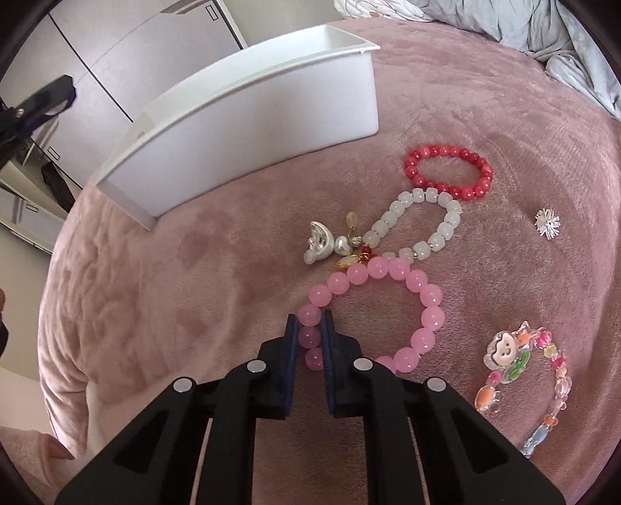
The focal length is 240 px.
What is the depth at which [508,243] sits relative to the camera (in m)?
0.106

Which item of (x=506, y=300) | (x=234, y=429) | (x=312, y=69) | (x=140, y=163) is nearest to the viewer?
(x=234, y=429)

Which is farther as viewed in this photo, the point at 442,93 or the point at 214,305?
the point at 442,93

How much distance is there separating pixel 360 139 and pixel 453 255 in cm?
14.3

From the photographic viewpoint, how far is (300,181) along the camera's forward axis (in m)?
0.189

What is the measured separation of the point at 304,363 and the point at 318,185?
0.130 metres

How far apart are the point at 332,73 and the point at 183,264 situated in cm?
19.7

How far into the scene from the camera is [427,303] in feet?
0.359

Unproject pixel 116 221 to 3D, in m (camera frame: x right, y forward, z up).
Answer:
(-0.301, 0.277, 0.057)

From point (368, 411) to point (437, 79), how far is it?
0.371m

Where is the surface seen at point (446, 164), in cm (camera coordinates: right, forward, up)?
(10.8, 15.6, 7.4)

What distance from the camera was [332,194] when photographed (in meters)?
0.173

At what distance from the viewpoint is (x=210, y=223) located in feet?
0.637

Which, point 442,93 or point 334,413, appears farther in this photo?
point 442,93

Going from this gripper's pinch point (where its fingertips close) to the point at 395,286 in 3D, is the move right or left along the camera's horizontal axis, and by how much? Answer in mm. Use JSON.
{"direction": "right", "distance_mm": 45}

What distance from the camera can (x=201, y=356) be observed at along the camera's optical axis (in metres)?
0.141

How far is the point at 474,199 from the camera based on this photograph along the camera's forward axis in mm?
131

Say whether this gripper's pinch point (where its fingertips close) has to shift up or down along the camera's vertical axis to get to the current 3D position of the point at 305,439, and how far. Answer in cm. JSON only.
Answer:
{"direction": "down", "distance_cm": 5.3}

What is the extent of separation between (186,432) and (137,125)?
0.359 metres

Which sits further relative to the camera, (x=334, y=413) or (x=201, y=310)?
(x=201, y=310)

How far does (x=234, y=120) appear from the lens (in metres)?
0.165

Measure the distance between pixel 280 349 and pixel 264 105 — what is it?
0.570 feet

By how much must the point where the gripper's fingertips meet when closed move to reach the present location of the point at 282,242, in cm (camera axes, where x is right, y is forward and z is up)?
(-2.0, 3.5, 4.7)

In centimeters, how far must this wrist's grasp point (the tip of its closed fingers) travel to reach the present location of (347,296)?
2.5

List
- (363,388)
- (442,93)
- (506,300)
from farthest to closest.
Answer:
(442,93) > (506,300) > (363,388)

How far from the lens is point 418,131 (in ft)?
0.596

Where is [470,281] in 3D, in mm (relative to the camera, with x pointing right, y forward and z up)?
(85, 107, -13)
